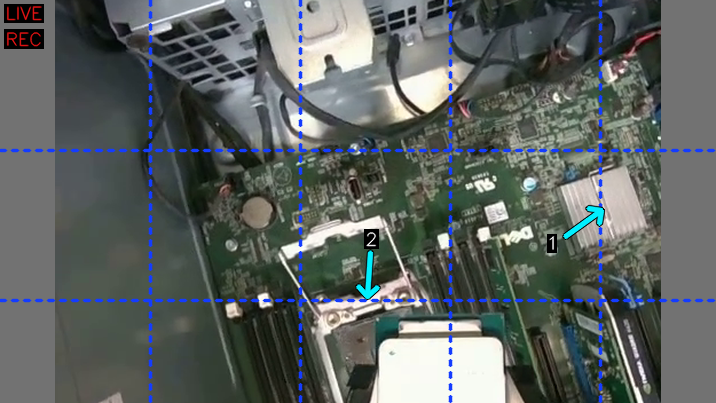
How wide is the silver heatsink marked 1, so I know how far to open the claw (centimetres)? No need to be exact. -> Roughly 4cm.
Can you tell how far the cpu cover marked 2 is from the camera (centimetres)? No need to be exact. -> Roughly 28cm.
